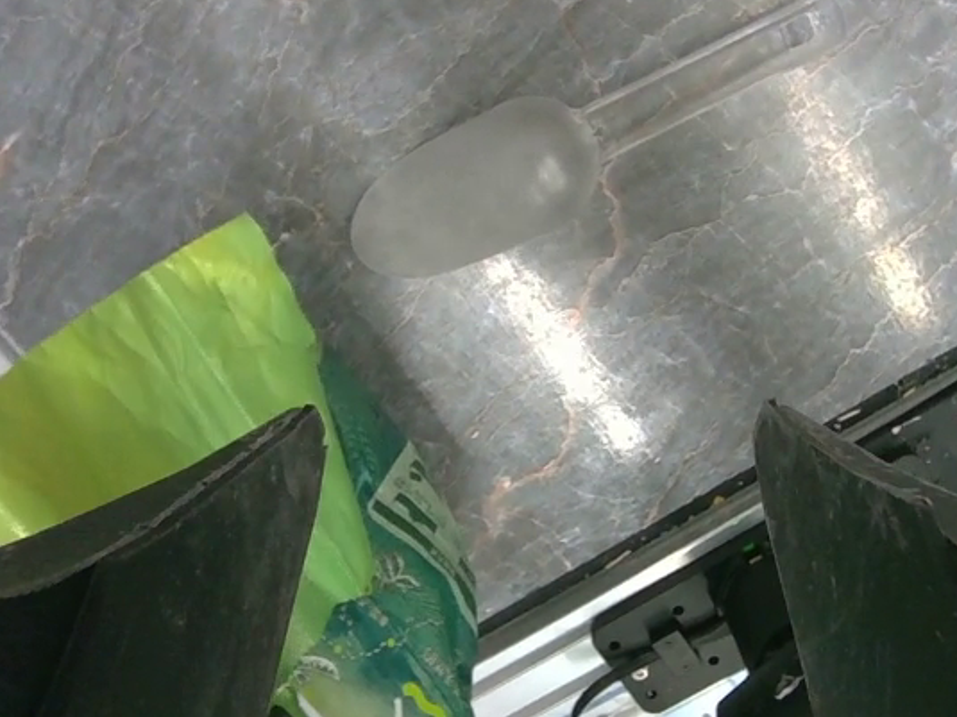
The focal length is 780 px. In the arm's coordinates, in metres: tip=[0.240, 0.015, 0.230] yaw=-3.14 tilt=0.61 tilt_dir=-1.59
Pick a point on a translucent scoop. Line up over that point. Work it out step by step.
Translucent scoop: pixel (496, 181)
Where the gripper would land: (537, 239)
Error right in the picture: about -0.019 m
Error up in the picture: about 0.027 m
Picture right, in the arm's axes = (cos(yaw), sin(yaw)) = (cos(-3.14), sin(-3.14)) = (-1.000, -0.002)
Picture up, in the arm's axes = (-sin(yaw), cos(yaw)) = (0.002, -1.000)
Move = error right * picture right + error up * picture up = -0.019 * (-1.000, -0.002) + 0.027 * (0.002, -1.000) = (0.019, -0.027) m
Target = tip + move = (0.240, 0.015) + (0.019, -0.027) = (0.259, -0.012) m
Length of the move = sqrt(0.019^2 + (-0.027)^2) = 0.033 m
Already lined up (within 0.02 m)? 0.033 >= 0.02, so no
